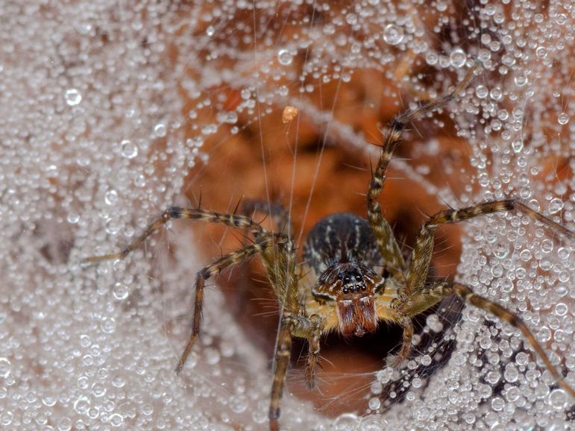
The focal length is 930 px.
| object width the dark burrow hole | 1.2 centimeters |
